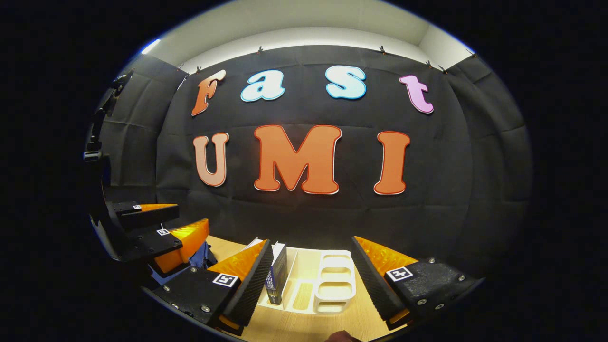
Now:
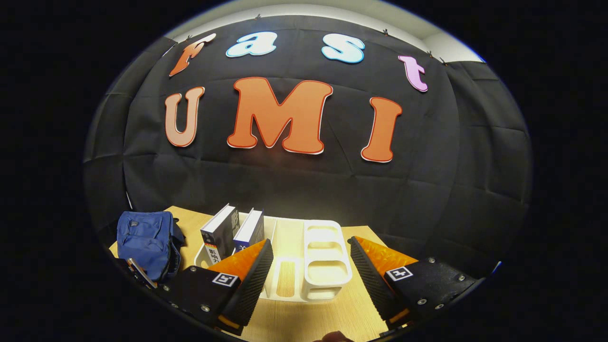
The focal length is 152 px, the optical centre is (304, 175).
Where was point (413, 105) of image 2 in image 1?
[421, 131]
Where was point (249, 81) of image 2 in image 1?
[266, 130]
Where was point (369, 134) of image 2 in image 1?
[380, 170]
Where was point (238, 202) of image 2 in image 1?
[266, 236]
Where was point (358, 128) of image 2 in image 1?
[369, 165]
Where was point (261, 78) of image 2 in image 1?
[277, 125]
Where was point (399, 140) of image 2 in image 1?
[410, 170]
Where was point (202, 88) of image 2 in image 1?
[226, 134]
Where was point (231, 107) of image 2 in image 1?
[253, 152]
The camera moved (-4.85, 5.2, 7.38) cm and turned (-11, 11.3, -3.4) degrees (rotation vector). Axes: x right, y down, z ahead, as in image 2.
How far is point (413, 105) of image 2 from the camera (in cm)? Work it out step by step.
In image 1: (421, 131)
Lens distortion: too large to triangulate
Estimated depth ≈ 46.1 cm
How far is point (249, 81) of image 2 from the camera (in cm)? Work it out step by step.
In image 1: (266, 130)
Lens distortion: too large to triangulate
Estimated depth ≈ 41.2 cm
